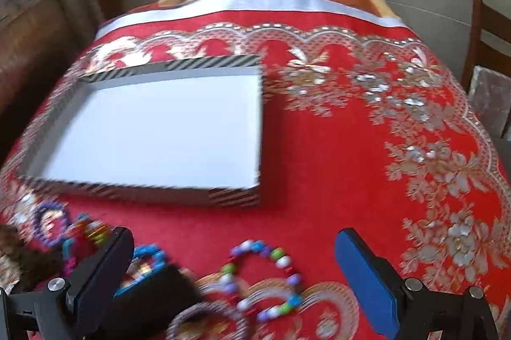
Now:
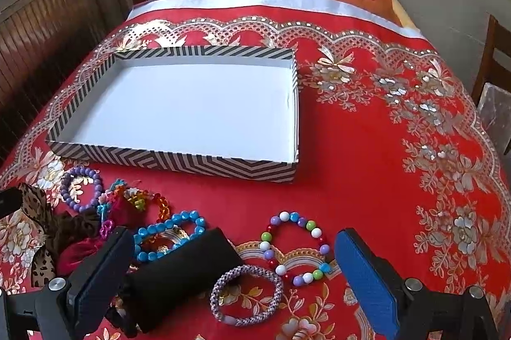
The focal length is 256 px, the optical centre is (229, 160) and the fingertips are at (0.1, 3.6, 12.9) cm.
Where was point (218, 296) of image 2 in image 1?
[178, 334]
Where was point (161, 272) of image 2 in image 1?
[123, 309]
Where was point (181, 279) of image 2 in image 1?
[138, 318]
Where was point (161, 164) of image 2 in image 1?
[122, 195]
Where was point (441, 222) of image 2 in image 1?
[433, 234]
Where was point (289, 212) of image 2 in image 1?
[253, 241]
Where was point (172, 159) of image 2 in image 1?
[131, 191]
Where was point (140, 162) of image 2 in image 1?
[102, 194]
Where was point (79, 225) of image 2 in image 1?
[48, 262]
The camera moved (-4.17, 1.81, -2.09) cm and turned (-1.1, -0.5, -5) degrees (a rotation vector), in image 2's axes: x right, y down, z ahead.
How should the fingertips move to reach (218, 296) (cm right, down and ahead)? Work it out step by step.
In image 1: (178, 334)
Lens distortion: too large to triangulate
Depth by eye ≈ 18.0 cm
Right of the camera ≈ -0.9 cm
Down from the camera ≈ 10.7 cm
Offset = (right, down, depth) - fingertips = (-0.9, 10.7, 18.0) - (0.1, 3.6, 12.9) = (-1.0, 7.1, 5.1) cm
Would the fingertips close on that exact spot? no
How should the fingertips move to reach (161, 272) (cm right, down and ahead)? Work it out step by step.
In image 1: (123, 309)
Lens distortion: too large to triangulate
Depth by eye ≈ 19.2 cm
Right of the camera ≈ -5.7 cm
Down from the camera ≈ 9.3 cm
Offset = (right, down, depth) - fingertips = (-5.7, 9.3, 19.2) - (0.1, 3.6, 12.9) = (-5.8, 5.7, 6.3) cm
Would the fingertips close on that exact spot? no
